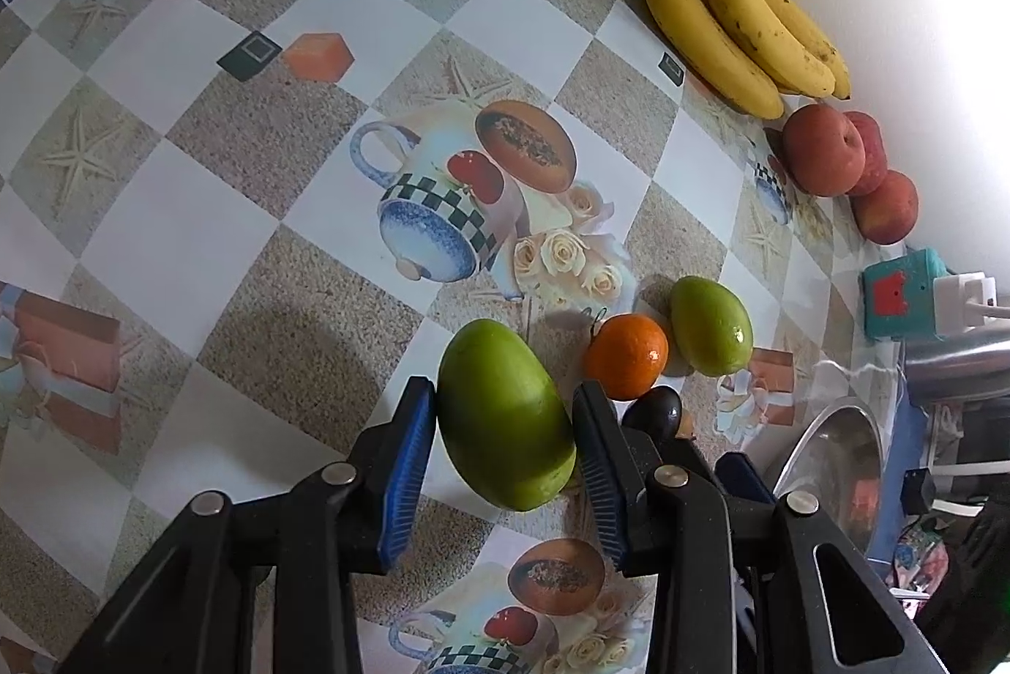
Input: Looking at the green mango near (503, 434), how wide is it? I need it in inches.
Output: 1.3 in
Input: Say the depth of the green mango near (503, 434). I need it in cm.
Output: 10.9 cm
